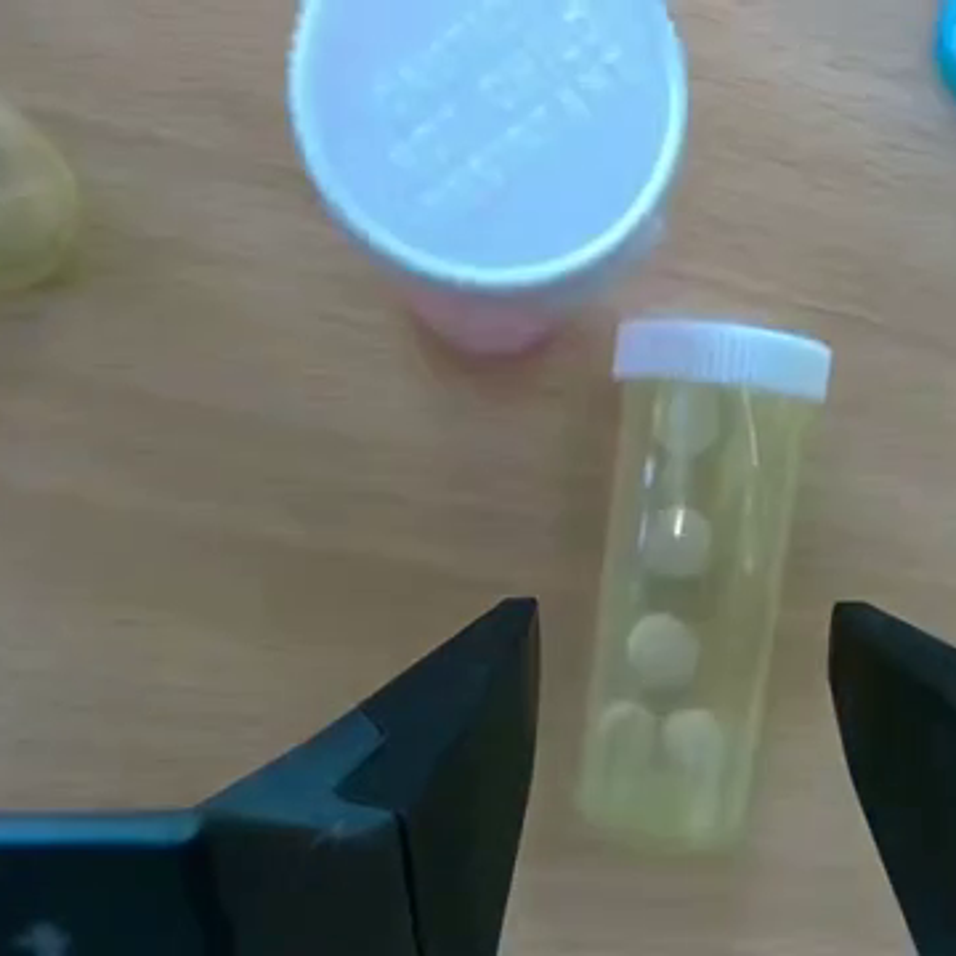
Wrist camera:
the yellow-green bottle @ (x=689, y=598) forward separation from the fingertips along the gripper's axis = 0.2 inches
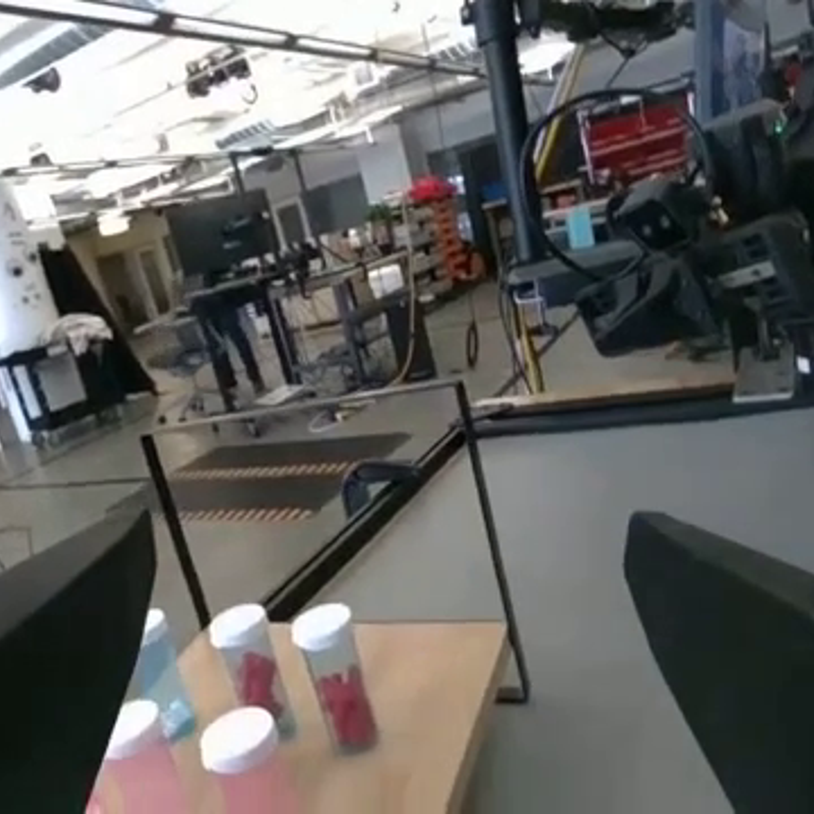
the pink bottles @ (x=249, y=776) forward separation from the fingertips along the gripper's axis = 3.8 inches
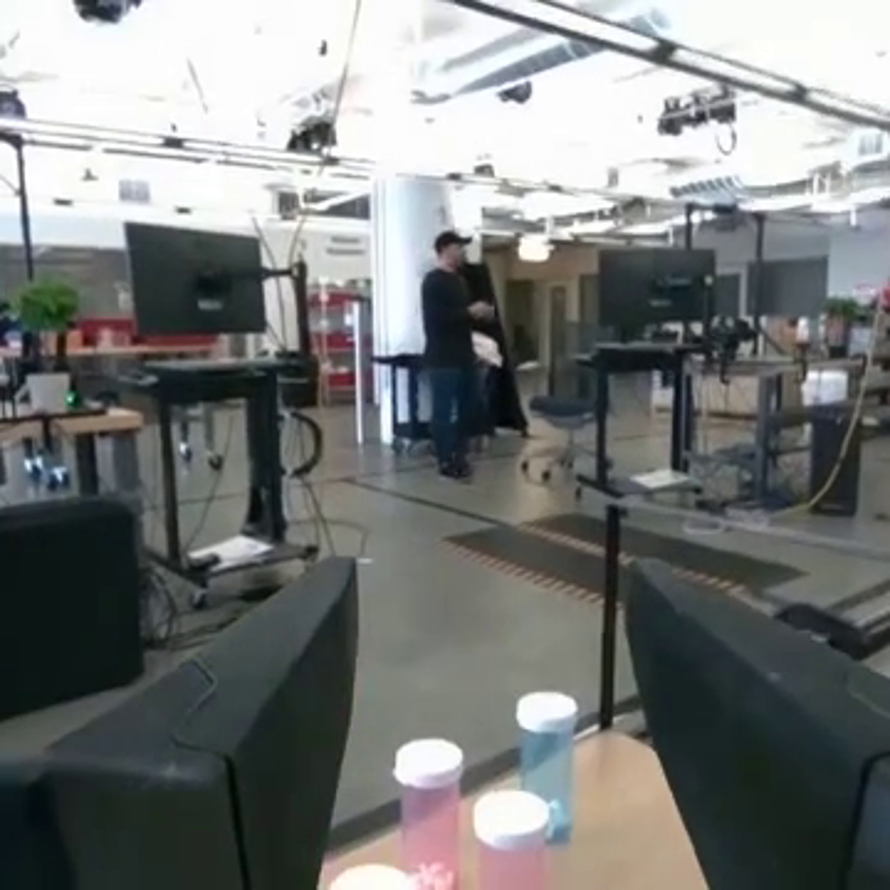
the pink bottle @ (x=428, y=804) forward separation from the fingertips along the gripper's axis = 5.9 inches
